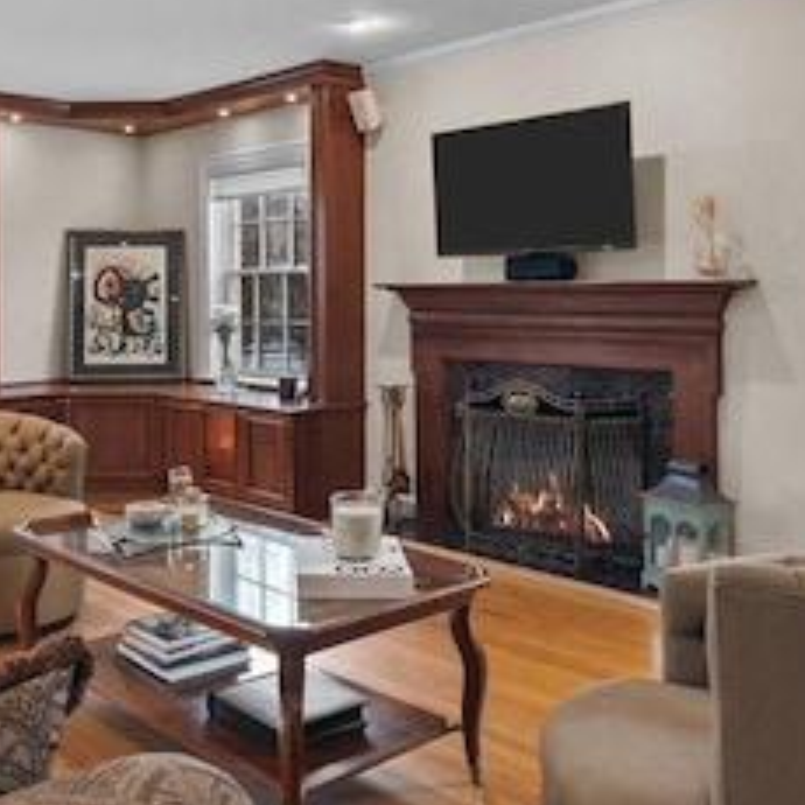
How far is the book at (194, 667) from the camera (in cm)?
309.0
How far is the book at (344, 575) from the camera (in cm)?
276.4
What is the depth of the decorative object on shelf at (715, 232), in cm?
441.8
